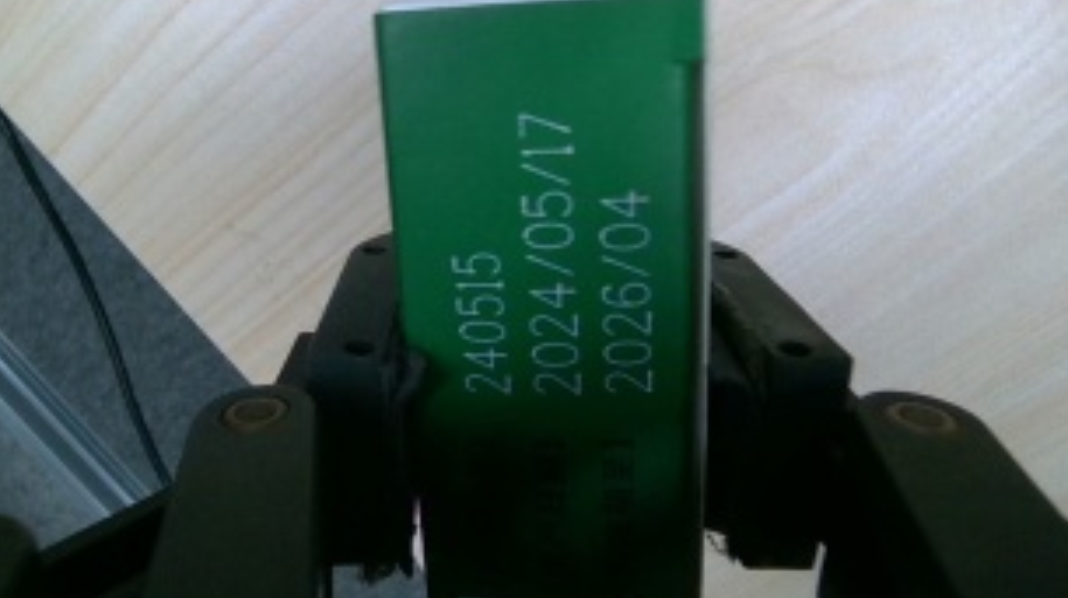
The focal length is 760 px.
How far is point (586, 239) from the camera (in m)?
0.07
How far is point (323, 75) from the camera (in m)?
0.21
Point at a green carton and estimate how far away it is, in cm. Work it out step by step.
Position in the image: (541, 82)
Edges: (406, 335), (700, 329)
Size in the image = √((700 − 406)² + (335 − 329)²) = 294 px
Physical size ≈ 2.9 cm
Depth = focal length × physical size / size in the image = 760 × 2.9 / 294 = 7.5 cm
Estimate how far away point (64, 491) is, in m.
1.03
